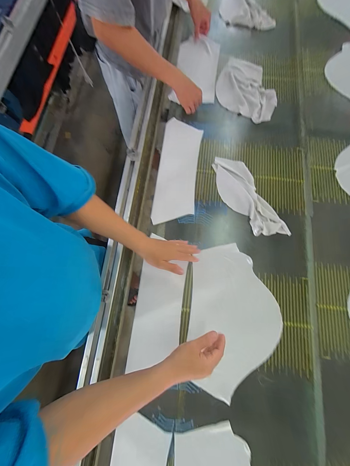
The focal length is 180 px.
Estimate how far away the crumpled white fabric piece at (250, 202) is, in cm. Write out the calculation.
Opposite edges: (216, 157), (269, 235)
True size ≈ 34.1 cm
Size in the image = √((269 − 216)² + (235 − 157)²) = 94 px
Depth = focal length × true size / size in the image = 180 × 34.1 / 94 = 65.3 cm
